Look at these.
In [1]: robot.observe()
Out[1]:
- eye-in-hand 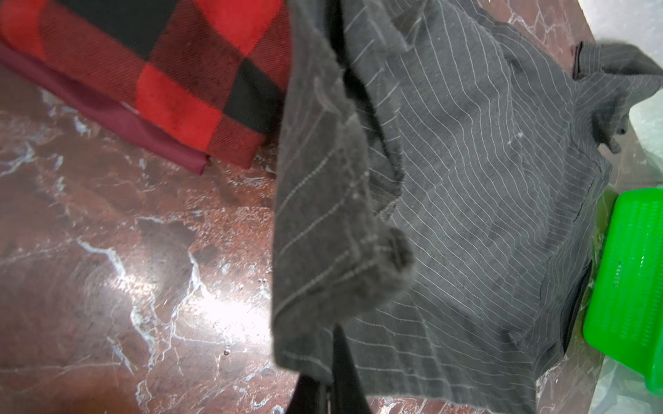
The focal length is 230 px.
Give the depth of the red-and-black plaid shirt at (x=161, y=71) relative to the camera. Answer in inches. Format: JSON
{"answer_in": 4.5}
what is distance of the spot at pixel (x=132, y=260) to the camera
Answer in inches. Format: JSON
{"answer_in": 6.5}
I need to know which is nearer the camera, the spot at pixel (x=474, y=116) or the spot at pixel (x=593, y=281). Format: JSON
{"answer": "spot at pixel (x=474, y=116)"}
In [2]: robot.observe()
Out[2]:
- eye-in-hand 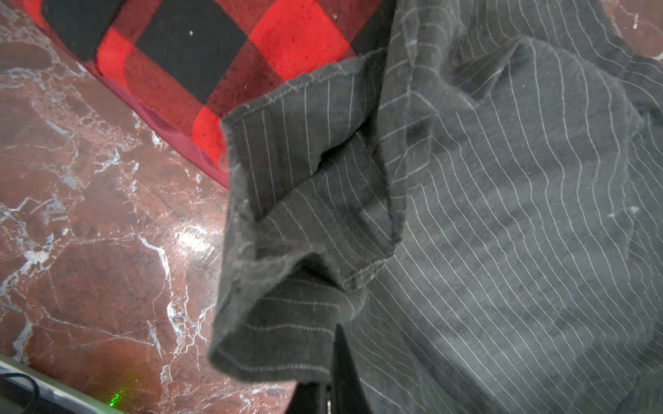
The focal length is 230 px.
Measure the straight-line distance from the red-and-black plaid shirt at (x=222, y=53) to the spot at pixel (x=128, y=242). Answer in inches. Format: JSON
{"answer_in": 6.0}
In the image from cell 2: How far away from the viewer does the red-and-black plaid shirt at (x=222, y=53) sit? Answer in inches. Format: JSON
{"answer_in": 4.4}
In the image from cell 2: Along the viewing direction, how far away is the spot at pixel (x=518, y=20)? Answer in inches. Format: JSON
{"answer_in": 6.9}
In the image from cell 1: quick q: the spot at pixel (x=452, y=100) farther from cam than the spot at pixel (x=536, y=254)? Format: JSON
{"answer": false}
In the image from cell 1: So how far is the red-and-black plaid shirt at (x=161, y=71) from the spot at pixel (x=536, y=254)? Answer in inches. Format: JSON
{"answer_in": 19.2}
